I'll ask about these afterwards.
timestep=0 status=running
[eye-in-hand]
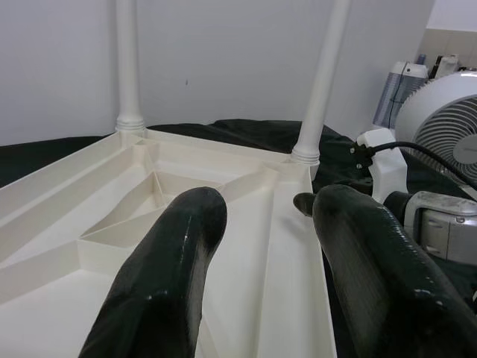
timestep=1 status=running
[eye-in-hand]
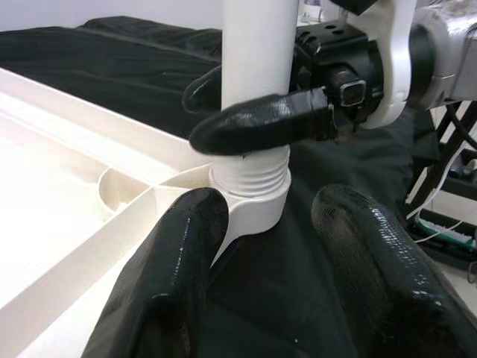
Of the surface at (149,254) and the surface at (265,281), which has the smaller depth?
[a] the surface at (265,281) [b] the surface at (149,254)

b

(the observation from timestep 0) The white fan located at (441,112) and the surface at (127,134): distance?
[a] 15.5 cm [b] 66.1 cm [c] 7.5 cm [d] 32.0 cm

b

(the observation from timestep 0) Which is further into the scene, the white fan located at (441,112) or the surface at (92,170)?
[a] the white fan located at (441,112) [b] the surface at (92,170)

a

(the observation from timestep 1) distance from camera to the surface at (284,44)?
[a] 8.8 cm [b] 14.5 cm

b

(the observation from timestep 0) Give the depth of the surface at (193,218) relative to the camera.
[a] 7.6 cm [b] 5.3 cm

a

